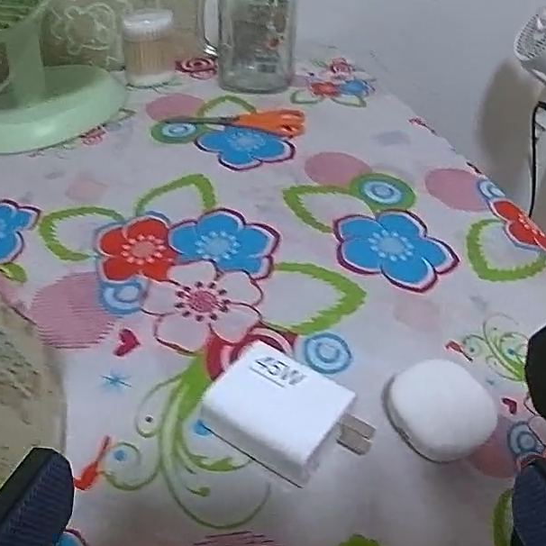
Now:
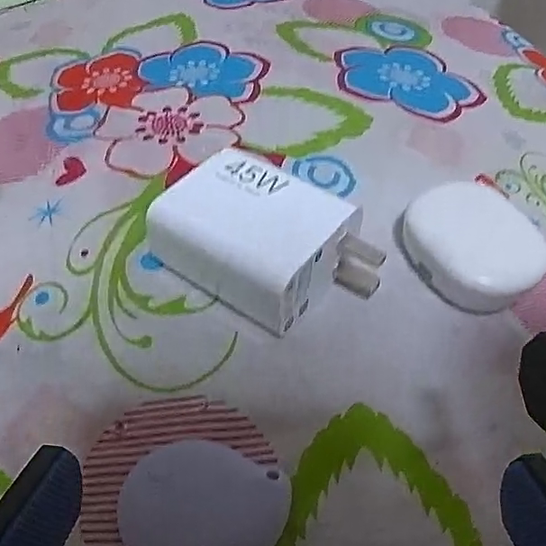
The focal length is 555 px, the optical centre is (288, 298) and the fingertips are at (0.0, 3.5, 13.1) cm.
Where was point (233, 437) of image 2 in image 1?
out of view
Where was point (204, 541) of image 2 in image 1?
out of view
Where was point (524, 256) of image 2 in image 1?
[479, 419]
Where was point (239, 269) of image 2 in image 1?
[271, 445]
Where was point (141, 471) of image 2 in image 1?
out of view
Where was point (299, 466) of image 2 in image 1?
out of view
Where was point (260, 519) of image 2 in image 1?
out of view
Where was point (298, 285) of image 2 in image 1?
[313, 456]
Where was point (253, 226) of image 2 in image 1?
[280, 414]
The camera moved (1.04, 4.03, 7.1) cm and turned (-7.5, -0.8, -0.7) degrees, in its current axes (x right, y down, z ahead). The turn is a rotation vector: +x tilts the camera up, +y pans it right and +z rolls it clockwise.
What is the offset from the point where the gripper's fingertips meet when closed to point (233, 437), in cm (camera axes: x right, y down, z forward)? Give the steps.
Match in image 1: out of view, so can't triangulate
Estimated depth ~ 15.2 cm
Right of the camera = (x - centre x) * depth / focal length = (233 - 288) * 15.2 / 555 = -1.5 cm
Down from the camera = (y - centre y) * depth / focal length = (437 - 298) * 15.2 / 555 = 3.8 cm
Offset = (right, down, depth) - fingertips = (-1.5, 3.8, 15.2) - (0.0, 3.5, 13.1) = (-1.5, 0.3, 2.1) cm
Would the fingertips close on that exact spot? no
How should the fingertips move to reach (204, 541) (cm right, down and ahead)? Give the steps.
Match in image 1: out of view, so can't triangulate
Estimated depth ~ 12.8 cm
Right of the camera ~ -2.1 cm
Down from the camera ~ 6.1 cm
Offset = (right, down, depth) - fingertips = (-2.1, 6.1, 12.8) - (0.0, 3.5, 13.1) = (-2.1, 2.6, -0.3) cm
Would the fingertips close on that exact spot? no
